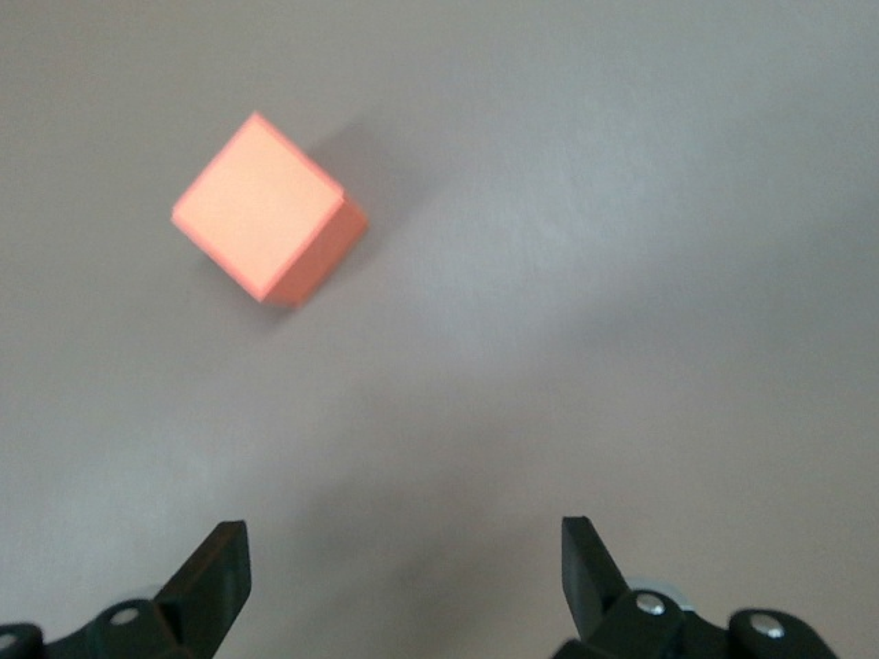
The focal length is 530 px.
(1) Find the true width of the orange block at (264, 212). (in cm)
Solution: 7.8cm
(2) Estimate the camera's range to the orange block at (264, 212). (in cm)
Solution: 24.4cm
